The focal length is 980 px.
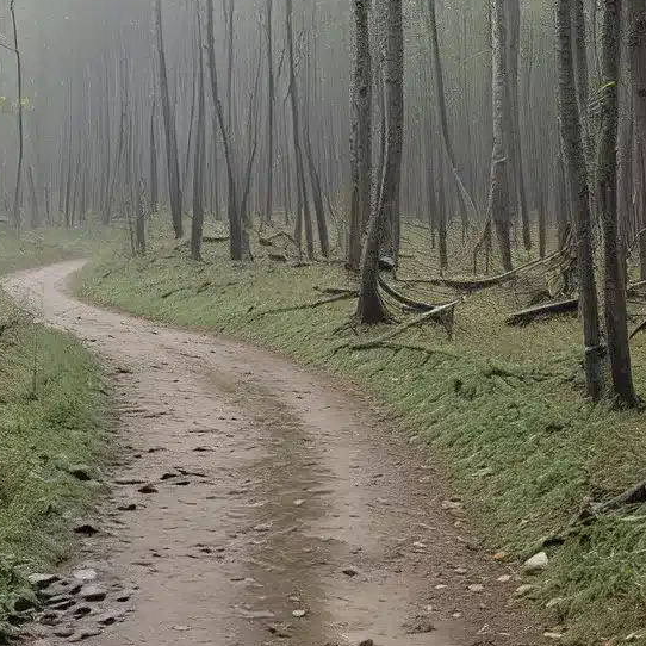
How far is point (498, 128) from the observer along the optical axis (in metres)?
17.3

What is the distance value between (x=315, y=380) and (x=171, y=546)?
5788 mm

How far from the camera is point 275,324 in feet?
50.5

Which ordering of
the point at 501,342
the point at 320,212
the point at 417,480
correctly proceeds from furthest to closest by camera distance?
the point at 320,212 > the point at 501,342 > the point at 417,480

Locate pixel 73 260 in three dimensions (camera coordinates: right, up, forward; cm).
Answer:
(-833, 209, 3282)

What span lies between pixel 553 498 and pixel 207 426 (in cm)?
403

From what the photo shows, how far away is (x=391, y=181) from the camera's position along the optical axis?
13.7 m

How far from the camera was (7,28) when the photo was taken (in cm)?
4641

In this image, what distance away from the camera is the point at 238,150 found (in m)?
35.0

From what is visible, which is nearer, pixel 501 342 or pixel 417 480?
pixel 417 480

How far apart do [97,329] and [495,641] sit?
12.5 meters

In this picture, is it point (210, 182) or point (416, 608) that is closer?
point (416, 608)

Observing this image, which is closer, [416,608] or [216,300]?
[416,608]

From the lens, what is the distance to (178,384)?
11674 millimetres

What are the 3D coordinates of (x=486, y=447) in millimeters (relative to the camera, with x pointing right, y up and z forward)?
(1358, -1031, 8052)

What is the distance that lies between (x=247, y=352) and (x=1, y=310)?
4.49 meters

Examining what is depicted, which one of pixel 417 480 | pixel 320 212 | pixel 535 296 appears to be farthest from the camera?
pixel 320 212

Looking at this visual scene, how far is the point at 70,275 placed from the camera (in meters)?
27.2

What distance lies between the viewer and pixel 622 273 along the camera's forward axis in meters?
8.02

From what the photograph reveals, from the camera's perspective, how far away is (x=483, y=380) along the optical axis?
9.80m

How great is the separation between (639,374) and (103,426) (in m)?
5.20

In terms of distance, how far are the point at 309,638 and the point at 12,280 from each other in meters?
22.2

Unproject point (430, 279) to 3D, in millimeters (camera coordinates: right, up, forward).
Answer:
(1900, 764, 17106)
